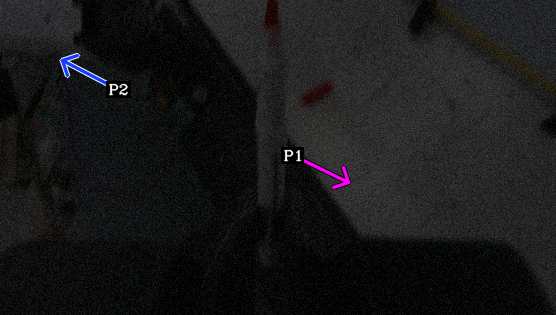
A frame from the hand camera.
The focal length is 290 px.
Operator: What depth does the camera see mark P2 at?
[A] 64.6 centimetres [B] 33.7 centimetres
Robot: A
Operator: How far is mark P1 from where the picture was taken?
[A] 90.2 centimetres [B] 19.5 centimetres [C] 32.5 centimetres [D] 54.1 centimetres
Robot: C
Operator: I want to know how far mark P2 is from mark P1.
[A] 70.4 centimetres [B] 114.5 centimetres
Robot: A
